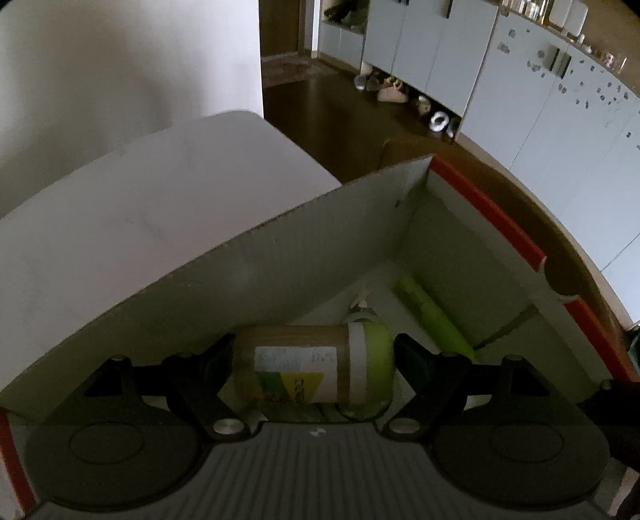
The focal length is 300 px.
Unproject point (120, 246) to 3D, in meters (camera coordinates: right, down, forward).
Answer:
(-0.179, -0.021, 0.235)

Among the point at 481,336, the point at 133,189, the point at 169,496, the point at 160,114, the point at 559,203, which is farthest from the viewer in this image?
the point at 559,203

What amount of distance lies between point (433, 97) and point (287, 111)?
0.898 meters

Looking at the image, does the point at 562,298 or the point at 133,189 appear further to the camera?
the point at 133,189

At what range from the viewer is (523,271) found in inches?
5.38

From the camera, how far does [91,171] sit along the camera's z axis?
290 millimetres

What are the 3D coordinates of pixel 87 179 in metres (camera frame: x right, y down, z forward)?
(-0.283, -0.111, 0.283)

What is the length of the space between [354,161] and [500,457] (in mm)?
1441

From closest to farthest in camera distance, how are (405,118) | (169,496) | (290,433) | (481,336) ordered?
(169,496) → (290,433) → (481,336) → (405,118)

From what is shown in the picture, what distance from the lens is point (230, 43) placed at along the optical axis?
662mm

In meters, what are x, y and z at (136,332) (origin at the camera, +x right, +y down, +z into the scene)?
(-0.080, 0.029, 0.115)

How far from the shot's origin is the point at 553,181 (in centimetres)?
111.0

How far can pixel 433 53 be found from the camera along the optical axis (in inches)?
51.49

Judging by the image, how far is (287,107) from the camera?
1646 mm

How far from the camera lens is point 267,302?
0.535ft

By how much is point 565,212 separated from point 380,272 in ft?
5.122

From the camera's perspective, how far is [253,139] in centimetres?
31.7

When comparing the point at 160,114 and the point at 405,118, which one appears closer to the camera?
the point at 160,114

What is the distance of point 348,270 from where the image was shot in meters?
0.196

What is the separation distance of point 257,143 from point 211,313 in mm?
239

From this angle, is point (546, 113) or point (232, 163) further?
point (546, 113)

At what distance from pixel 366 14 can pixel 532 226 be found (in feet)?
7.558

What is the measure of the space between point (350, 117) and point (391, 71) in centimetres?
55.8
